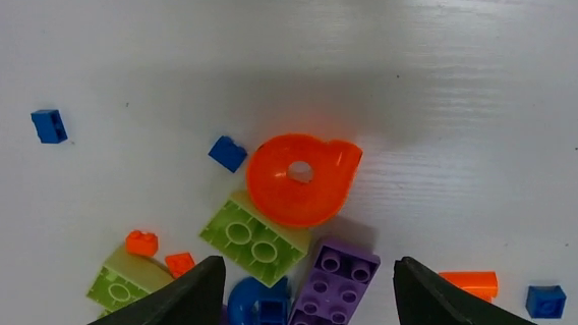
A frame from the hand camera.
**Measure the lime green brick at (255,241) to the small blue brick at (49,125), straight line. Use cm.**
12 cm

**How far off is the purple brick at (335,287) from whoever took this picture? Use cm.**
21 cm

